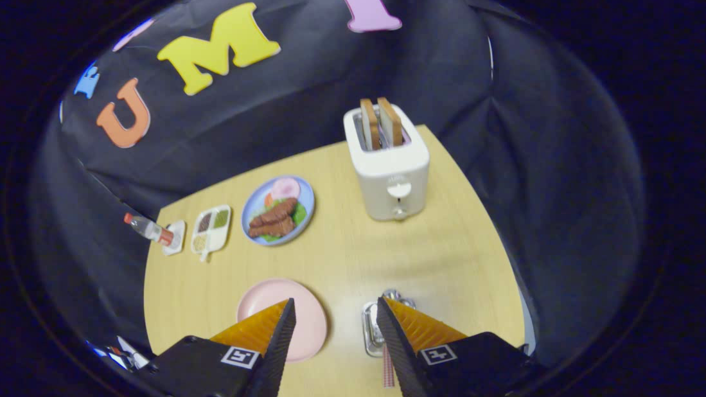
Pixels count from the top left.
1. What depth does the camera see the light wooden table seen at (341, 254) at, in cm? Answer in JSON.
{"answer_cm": 40.1}
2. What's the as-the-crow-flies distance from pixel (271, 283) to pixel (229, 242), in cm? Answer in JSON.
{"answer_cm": 20.7}
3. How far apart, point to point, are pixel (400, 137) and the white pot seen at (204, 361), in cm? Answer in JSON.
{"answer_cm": null}
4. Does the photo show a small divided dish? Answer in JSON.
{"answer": true}
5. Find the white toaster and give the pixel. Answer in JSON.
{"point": [389, 170]}
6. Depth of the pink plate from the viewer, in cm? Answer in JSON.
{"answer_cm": 31.0}
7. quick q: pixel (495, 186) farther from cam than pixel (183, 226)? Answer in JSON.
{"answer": true}
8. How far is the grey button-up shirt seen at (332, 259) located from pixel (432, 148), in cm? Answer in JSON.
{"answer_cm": null}
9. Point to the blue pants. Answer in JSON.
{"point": null}
